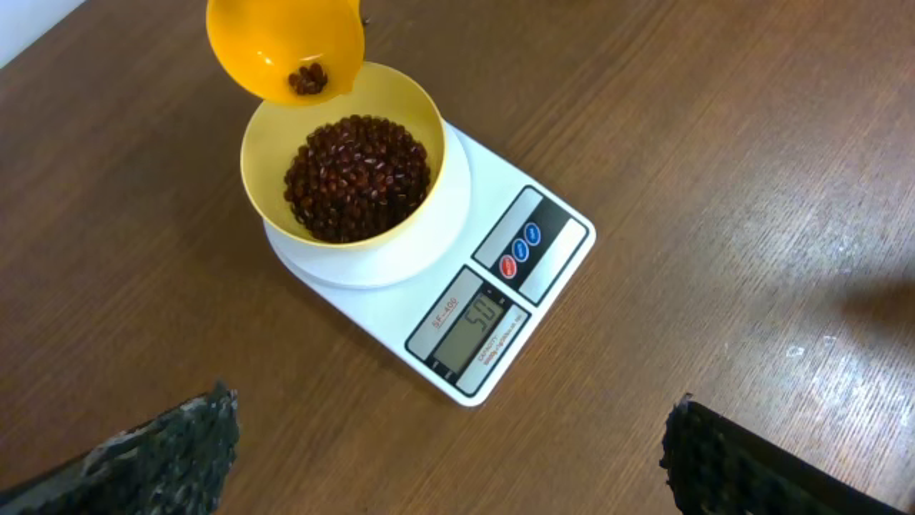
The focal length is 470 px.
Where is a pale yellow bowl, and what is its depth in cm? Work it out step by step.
Pixel: (358, 179)
Endpoints: (251, 201), (443, 126)
Apparent size = √((443 − 251)² + (201 − 126)²) = 206 px
Real size ≈ 11.9 cm
Distance from the camera = focal length × real size / apparent size = 470 × 11.9 / 206 = 27.2 cm
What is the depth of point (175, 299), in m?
0.331
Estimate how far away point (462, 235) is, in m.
0.317
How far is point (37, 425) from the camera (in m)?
0.308
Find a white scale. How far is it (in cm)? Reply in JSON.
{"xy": [472, 301], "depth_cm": 30.8}
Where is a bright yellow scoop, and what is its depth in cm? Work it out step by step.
Pixel: (283, 50)
Endpoints: (215, 52), (363, 52)
Apparent size = 363 − 215 = 148 px
Real size ≈ 6.6 cm
Distance from the camera = focal length × real size / apparent size = 470 × 6.6 / 148 = 21.0 cm
